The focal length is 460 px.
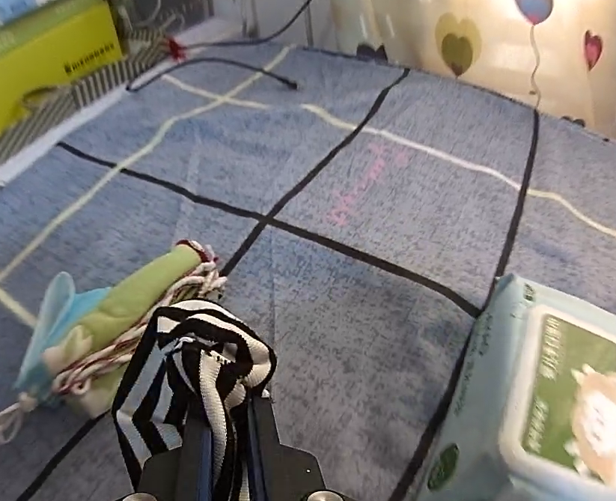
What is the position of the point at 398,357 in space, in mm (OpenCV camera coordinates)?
(53, 60, 257)

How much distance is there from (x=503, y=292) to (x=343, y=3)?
0.424 metres

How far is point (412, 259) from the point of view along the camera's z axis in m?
0.306

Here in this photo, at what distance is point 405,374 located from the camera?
0.250 m

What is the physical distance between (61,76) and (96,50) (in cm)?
6.8

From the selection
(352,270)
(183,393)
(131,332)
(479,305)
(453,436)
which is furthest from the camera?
(352,270)

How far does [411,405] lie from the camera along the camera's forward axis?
237 millimetres

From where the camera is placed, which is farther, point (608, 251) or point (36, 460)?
point (608, 251)

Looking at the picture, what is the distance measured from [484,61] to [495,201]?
0.737 ft

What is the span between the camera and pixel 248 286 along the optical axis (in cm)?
29.6

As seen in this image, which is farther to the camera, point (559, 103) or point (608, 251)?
point (559, 103)

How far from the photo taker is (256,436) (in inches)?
3.86

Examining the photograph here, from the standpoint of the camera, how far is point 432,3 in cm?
48.7

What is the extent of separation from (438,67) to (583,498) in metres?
0.504

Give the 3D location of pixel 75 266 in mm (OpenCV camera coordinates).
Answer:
(-172, 10, 311)

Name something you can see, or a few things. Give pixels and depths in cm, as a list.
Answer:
- black-and-white striped sock (203, 362): 11.2 cm
- bed (375, 205): 34.9 cm

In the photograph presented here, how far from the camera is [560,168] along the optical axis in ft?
1.276

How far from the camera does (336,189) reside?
0.362m
